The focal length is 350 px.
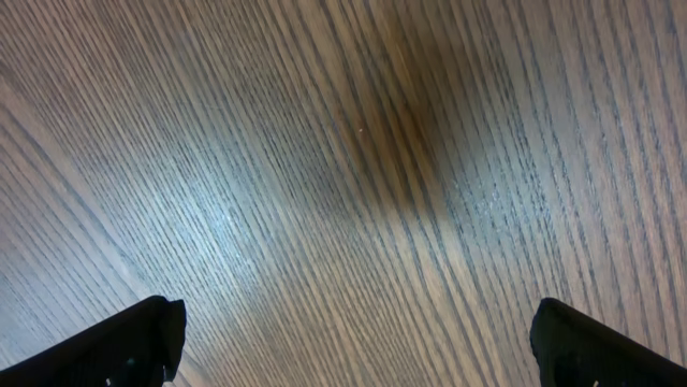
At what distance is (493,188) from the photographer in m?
0.154

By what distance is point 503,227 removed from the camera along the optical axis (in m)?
0.159

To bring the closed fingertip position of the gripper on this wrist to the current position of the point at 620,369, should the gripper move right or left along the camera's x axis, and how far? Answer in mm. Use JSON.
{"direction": "right", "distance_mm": 52}

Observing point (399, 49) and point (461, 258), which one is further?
point (461, 258)

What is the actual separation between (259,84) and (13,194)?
0.148 meters

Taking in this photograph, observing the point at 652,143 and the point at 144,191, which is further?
the point at 144,191

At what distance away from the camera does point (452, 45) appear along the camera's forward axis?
0.138 m

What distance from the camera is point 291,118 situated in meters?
0.154

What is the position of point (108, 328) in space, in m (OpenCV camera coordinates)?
(-0.049, 0.027, 0.071)

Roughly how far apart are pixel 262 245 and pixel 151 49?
0.101m

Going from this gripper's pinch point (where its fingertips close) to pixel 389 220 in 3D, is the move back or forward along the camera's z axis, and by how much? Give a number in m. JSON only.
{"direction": "forward", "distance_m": 0.069}

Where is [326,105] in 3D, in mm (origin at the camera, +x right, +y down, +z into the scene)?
(-8, -38, 150)

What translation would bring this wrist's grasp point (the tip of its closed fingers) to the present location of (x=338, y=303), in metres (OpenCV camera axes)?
(-0.002, 0.023, 0.086)

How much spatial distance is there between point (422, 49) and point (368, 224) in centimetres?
7.9

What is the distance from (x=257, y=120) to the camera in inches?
6.12

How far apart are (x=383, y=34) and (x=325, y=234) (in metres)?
0.092

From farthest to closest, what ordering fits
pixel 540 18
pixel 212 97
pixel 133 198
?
pixel 133 198 → pixel 212 97 → pixel 540 18

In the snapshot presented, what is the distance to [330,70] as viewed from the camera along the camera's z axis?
0.146 metres

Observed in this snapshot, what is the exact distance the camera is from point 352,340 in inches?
7.41

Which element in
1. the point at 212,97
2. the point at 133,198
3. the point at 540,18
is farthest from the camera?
the point at 133,198

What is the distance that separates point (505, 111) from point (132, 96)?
164mm

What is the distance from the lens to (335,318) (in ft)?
0.606

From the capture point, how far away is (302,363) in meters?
0.197

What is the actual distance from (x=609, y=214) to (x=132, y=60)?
0.222 m

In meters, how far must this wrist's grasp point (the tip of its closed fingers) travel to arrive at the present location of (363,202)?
0.074

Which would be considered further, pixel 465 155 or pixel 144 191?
pixel 144 191

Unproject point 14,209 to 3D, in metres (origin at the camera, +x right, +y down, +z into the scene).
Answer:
(-0.176, 0.008, 0.184)
